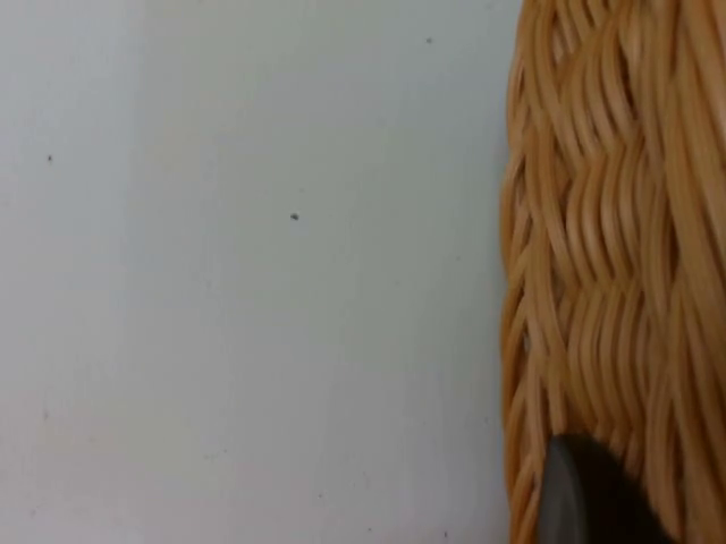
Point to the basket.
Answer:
(618, 261)

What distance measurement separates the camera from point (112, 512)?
133 millimetres

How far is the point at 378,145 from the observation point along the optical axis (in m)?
0.177

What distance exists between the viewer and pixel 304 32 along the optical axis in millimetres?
168

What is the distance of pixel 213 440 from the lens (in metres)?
0.145

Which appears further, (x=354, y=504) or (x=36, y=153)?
(x=354, y=504)

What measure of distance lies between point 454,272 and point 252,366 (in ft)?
0.208

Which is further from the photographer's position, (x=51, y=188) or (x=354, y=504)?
(x=354, y=504)

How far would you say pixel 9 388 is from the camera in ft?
0.411

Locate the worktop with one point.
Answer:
[251, 285]

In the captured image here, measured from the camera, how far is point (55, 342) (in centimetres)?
13.0

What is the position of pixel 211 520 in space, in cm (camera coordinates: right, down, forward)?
(-3.2, 4.8, 14.3)

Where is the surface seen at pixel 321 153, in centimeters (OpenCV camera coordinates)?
(-1.1, -3.1, 16.7)

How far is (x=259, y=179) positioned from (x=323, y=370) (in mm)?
46

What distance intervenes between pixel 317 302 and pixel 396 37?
0.245 feet

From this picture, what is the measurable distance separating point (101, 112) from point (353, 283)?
0.067 m

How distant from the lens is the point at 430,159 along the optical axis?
18.6cm

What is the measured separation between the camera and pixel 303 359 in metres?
0.158
